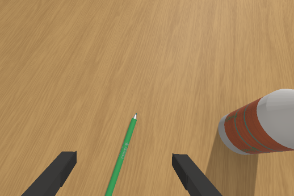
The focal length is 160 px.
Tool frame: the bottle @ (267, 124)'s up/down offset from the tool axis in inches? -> Up 1.0 inches.
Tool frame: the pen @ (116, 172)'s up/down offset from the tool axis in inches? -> Down 1.7 inches.
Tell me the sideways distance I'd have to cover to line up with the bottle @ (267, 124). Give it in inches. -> Right 5.2 inches.
